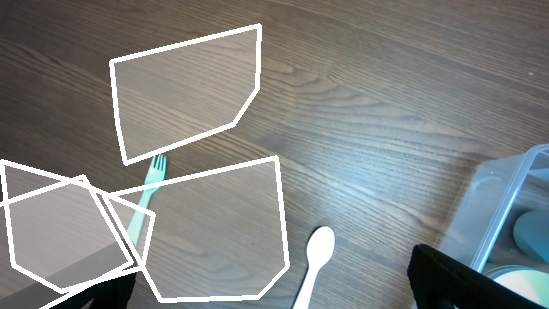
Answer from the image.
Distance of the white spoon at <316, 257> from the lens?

361 millimeters

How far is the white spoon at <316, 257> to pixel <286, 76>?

250 millimeters

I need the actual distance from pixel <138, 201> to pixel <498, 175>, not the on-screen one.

484 millimeters

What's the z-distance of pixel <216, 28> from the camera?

413 millimeters

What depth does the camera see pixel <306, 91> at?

392 millimeters

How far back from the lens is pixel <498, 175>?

353 millimeters

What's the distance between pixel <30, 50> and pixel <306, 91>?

438 millimeters

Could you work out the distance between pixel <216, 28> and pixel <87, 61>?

207 millimeters

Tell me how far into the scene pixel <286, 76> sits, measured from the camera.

397 millimeters

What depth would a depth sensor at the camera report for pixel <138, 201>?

395 millimeters

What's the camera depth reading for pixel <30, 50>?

434 millimeters

